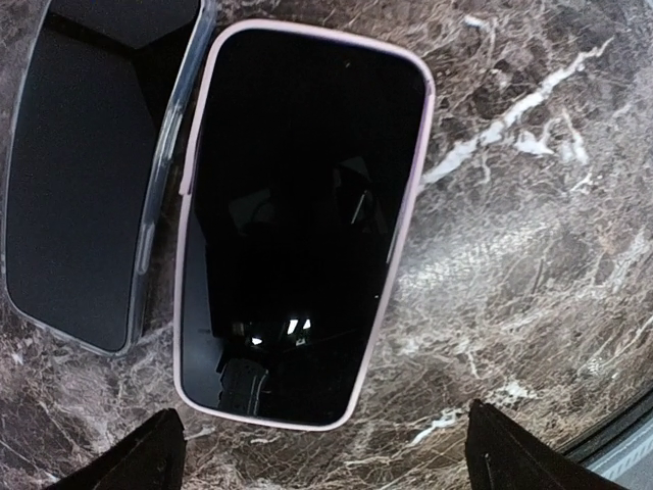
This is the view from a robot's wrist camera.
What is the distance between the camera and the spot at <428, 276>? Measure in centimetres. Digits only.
13.4
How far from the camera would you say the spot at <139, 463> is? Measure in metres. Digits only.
0.065
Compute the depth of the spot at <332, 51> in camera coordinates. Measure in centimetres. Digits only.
9.9
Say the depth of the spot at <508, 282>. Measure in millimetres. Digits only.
137
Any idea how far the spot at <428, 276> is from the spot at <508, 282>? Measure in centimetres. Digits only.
4.0
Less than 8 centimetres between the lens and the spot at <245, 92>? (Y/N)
N.
